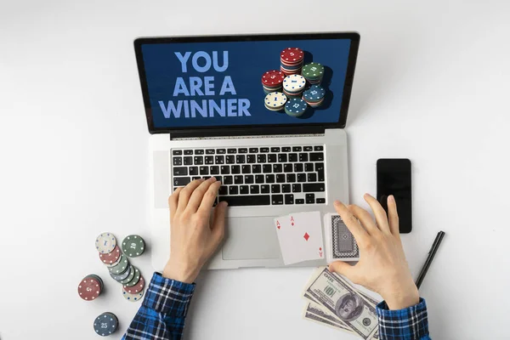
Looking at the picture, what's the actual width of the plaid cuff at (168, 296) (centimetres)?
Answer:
Roughly 7.8 centimetres.
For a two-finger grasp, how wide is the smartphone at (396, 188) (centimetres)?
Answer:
6.1 centimetres wide.
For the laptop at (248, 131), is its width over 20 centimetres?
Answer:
yes
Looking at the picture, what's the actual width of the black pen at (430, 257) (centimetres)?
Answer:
Probably around 1.1 centimetres.
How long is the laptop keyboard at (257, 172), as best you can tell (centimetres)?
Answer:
Around 27.9 centimetres long.
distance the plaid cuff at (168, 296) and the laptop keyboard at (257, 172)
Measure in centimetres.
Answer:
Looks like 26.8 centimetres.
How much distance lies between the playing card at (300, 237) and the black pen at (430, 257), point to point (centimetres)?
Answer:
My estimate is 24.2 centimetres.
